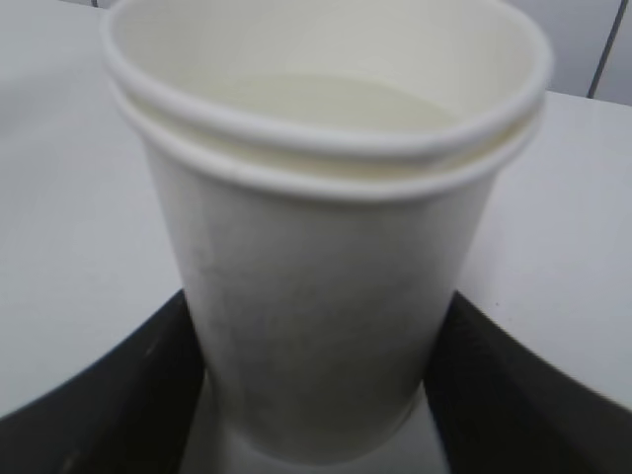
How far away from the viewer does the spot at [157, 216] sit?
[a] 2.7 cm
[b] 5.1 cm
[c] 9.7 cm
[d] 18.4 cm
d
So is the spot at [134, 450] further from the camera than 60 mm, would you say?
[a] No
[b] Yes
b
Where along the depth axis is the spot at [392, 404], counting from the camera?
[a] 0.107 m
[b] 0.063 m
a
